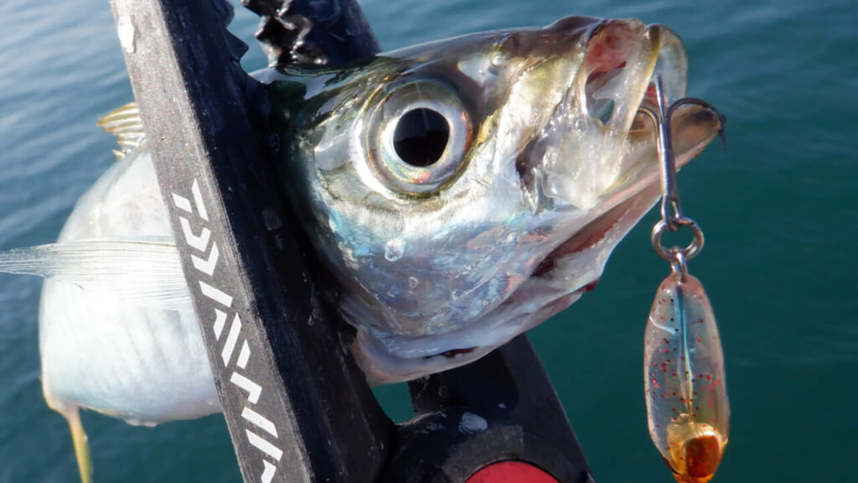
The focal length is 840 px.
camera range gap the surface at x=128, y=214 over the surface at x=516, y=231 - 56 millimeters
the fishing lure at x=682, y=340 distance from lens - 131 millimeters
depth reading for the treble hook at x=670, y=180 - 120 millimeters
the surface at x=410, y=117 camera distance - 137 millimeters
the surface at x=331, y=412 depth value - 135 millimeters
